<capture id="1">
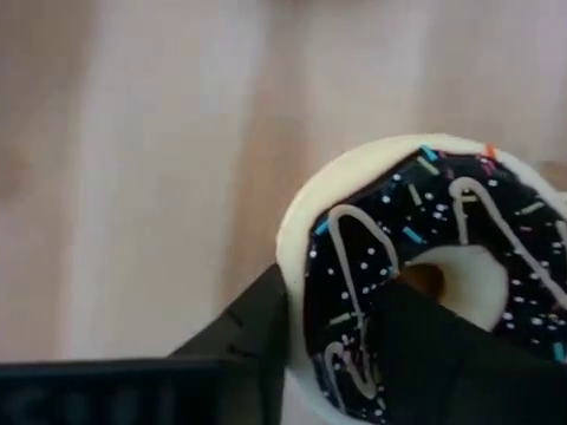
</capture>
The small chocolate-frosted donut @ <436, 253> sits 3.7 inches from the camera.
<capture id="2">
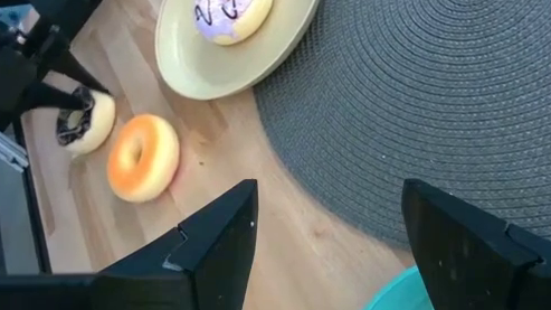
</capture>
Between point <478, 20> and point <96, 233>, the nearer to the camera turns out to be point <478, 20>.
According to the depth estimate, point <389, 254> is 8.7 inches from the camera.
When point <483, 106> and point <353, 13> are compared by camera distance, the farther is point <353, 13>.
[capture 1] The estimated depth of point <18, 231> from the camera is 4.5 inches.
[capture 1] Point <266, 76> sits 4.4 inches from the camera.
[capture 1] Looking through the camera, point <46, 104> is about 4.3 inches away.
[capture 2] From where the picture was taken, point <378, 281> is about 8.7 inches away.
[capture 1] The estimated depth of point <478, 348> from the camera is 2.4 inches.
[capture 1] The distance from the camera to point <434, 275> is 4.4 inches.
